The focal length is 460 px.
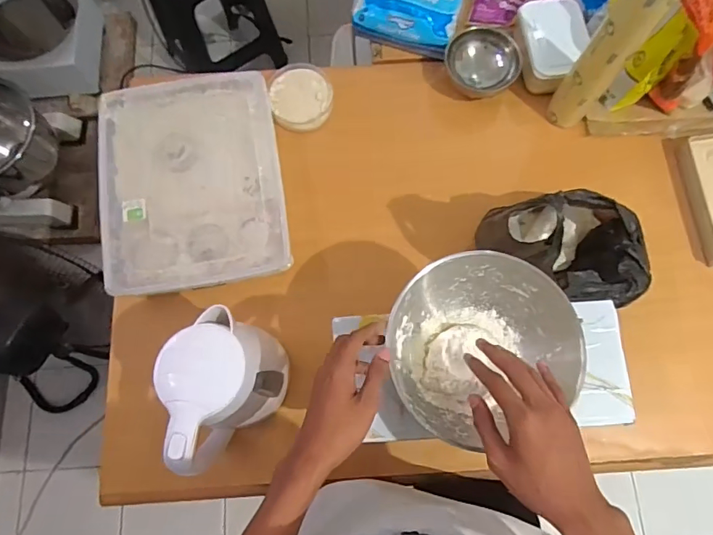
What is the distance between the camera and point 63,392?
4.558 ft

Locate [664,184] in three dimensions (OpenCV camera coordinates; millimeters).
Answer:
(536, -144, 804)

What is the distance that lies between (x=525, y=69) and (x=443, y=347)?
0.563 metres

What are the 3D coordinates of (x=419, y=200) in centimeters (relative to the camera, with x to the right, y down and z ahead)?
(10.7, -11.5, 79.2)

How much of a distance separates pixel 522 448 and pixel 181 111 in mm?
697

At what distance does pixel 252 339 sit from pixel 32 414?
3.810 ft

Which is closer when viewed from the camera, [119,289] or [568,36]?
[119,289]

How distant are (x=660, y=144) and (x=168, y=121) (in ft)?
2.773

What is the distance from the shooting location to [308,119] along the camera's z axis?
2.637ft

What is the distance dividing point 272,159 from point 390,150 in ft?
1.023

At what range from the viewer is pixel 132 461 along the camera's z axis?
2.361 ft

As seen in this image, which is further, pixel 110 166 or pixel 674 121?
pixel 674 121

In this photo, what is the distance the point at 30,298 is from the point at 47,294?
3.9 centimetres

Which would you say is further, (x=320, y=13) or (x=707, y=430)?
(x=320, y=13)

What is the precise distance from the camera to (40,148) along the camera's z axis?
127.0cm

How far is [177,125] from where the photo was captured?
29.72 inches

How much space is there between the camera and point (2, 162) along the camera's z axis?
4.199ft

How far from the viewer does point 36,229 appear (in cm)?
135.4

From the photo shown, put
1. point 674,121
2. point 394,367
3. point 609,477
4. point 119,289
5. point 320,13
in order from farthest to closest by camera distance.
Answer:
point 320,13 > point 609,477 > point 674,121 > point 119,289 > point 394,367

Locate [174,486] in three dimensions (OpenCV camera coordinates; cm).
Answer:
(-30.2, 36.4, 76.7)

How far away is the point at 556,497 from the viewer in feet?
1.268

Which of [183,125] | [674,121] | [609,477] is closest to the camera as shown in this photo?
[183,125]

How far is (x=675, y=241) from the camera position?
781mm
